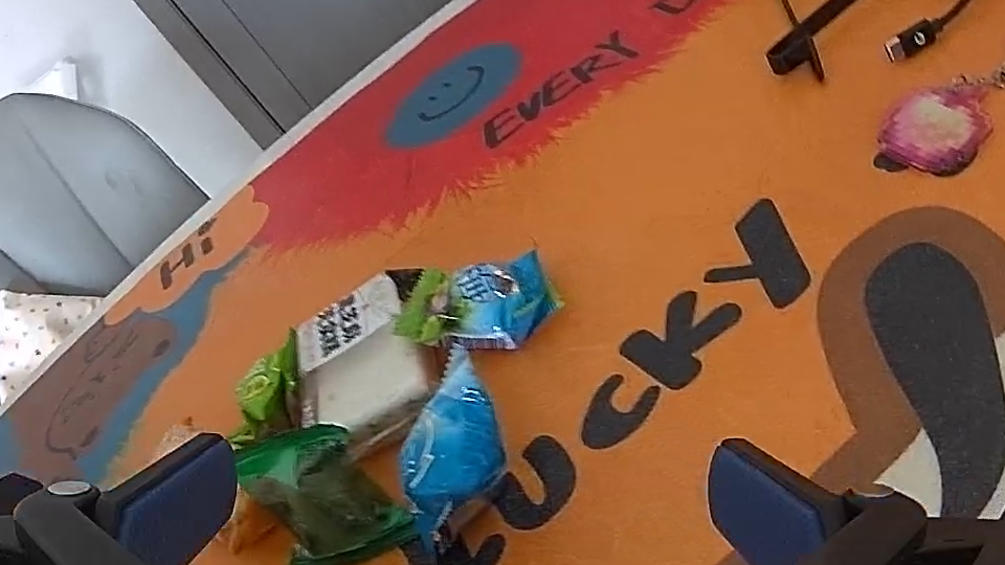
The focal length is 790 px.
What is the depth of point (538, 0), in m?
0.48
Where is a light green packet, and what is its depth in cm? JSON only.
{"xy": [268, 388], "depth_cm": 29.1}
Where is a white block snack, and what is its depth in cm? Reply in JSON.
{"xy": [367, 367], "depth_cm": 27.7}
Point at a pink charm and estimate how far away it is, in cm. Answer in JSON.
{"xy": [935, 127], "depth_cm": 23.1}
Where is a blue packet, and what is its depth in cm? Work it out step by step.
Position in the image: (456, 446)
Opposite edges: (411, 432), (501, 481)
Apparent span = √((501 − 411)² + (481 − 432)²) = 102 px
Real span ≈ 3.1 cm
Distance = focal length × real span ÷ apparent span = 790 × 3.1 ÷ 102 = 24.0 cm
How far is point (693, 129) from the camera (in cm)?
30.6
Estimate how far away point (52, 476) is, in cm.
41.3
